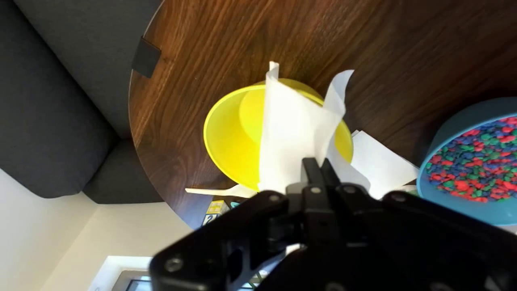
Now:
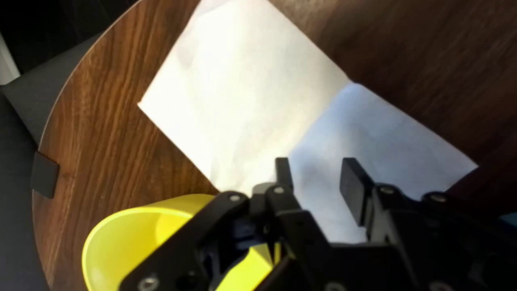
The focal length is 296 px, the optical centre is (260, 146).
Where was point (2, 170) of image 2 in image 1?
[5, 49]
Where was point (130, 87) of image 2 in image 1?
out of view
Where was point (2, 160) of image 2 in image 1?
[2, 38]
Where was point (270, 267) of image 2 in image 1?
[345, 126]
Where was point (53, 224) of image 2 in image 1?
[147, 98]
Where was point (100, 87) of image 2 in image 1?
out of view
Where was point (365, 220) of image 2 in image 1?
on the gripper
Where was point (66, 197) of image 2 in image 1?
[163, 77]
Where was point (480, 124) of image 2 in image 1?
[497, 37]
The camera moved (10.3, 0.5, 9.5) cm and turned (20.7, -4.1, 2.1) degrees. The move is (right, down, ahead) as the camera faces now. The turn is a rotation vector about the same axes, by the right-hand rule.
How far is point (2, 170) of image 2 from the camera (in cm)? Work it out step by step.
Same point in image 1: (5, 49)
Lens distortion: small
With the camera's turn undone = (5, 49) rotated by (-20.7, 4.1, -2.1) degrees = (48, 169)
Disparity in x = 48 - 2 = 46 px
Pixels from centre = 48 - 260 = -212 px
Depth = (focal length * move right - pixels from centre * move ahead) / disparity = (296 * 10.3 - (-212) * 9.5) / 46 = (3048.8 - (-2014)) / 46 = 5062.8 / 46 = 110.1 cm
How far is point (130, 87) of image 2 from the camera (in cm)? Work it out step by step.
Same point in image 1: out of view, so can't triangulate
Depth by eye ≈ 23.7 cm
